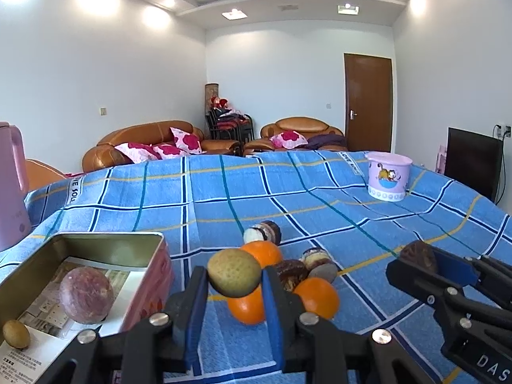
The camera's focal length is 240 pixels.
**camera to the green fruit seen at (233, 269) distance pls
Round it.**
~11 cm

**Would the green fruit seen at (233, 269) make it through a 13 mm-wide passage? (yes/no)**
no

